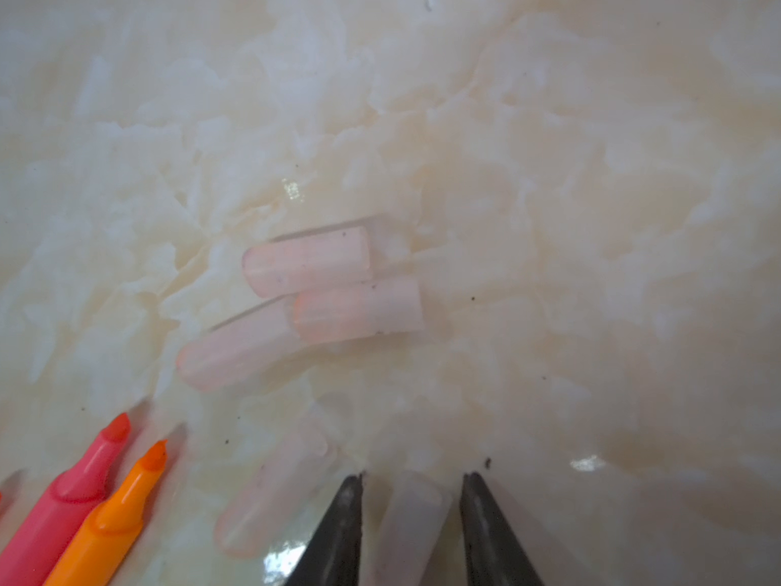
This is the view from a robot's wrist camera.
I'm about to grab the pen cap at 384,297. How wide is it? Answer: Approx. 1.5 cm
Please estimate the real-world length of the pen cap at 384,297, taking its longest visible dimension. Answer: Approx. 3.7 cm
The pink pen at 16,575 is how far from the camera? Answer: Approx. 10.2 cm
